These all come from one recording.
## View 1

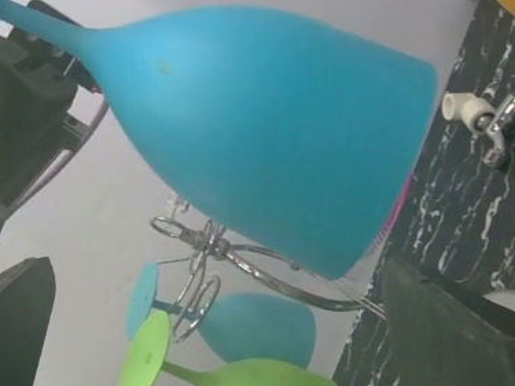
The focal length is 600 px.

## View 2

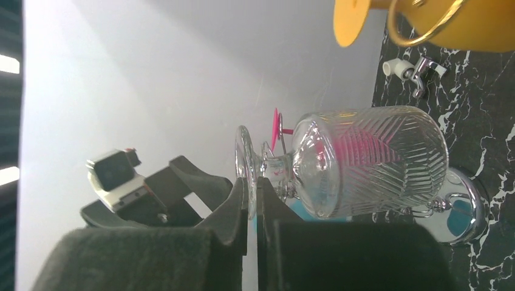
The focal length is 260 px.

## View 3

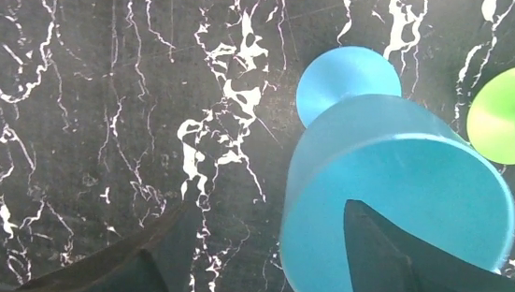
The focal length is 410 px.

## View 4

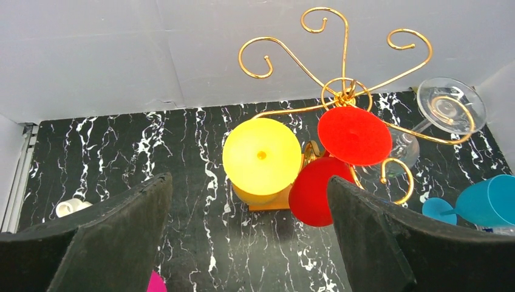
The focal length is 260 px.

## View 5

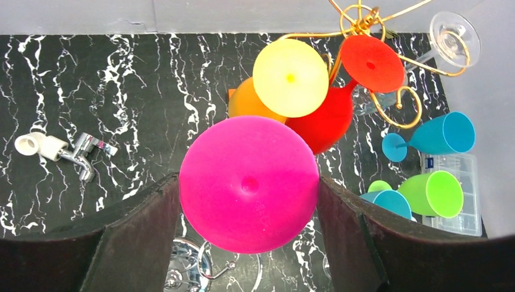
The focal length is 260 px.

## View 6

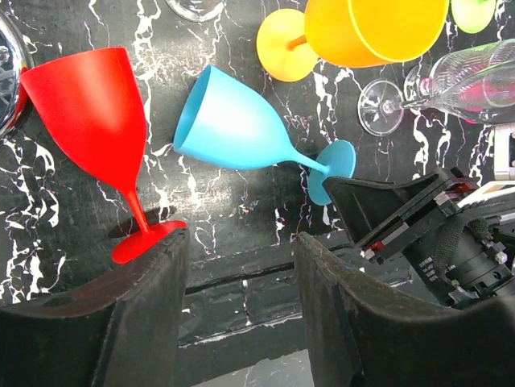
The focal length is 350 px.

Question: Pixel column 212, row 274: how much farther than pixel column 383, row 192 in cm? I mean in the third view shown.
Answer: ~16.4cm

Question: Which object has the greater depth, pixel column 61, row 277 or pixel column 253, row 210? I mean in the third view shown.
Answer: pixel column 253, row 210

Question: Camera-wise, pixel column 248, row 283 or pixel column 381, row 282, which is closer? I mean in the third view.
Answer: pixel column 381, row 282

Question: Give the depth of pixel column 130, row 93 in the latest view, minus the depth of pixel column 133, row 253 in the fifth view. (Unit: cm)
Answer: 19.0cm

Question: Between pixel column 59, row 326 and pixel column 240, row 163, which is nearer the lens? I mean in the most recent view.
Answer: pixel column 59, row 326

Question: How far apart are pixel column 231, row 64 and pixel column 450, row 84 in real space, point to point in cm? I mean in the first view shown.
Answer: ~78.0cm

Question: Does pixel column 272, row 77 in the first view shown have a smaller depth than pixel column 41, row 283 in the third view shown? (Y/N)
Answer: N

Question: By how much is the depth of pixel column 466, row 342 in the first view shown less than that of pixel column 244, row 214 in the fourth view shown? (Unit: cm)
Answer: 45.2cm

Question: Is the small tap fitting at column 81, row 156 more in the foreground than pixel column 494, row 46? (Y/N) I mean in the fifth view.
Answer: Y

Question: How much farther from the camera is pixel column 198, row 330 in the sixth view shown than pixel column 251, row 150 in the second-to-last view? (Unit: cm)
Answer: 27.7cm

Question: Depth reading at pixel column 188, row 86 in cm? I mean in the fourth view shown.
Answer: ~58.2cm

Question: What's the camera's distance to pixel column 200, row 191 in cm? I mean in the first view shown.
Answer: ~18.9cm

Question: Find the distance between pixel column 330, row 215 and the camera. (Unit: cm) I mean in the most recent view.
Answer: ~44.3cm

